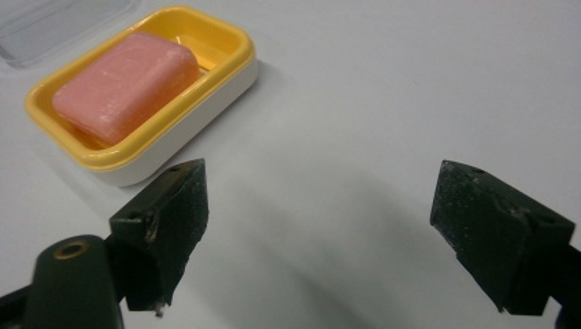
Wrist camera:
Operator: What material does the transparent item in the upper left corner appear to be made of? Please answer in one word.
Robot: Plastic
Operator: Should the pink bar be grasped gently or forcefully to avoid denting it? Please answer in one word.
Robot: Gently
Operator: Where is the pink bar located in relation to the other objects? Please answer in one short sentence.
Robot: The pink bar is in the yellow and white container.
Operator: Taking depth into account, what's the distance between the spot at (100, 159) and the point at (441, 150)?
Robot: 7.7 inches
